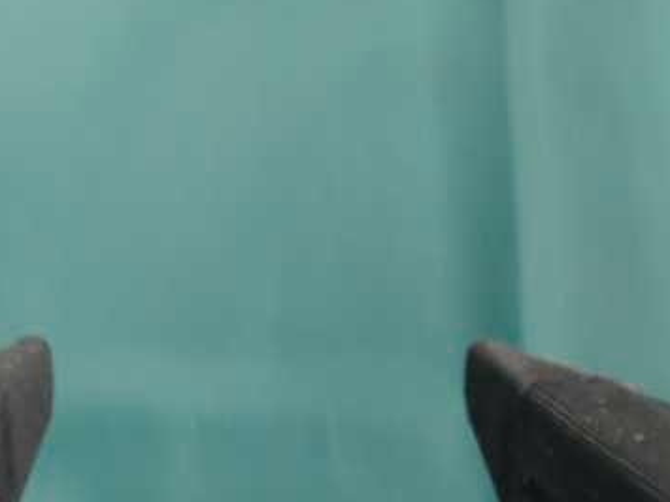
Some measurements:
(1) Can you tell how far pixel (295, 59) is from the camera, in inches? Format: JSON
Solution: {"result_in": 17.7}
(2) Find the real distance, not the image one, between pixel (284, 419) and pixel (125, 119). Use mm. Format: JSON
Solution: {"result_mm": 126}
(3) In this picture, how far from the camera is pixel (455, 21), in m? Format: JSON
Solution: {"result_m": 0.464}
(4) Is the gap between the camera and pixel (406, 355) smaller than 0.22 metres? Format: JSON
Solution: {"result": false}
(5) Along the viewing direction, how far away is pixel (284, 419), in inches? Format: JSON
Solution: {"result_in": 15.1}
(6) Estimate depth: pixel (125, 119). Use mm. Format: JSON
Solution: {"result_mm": 430}
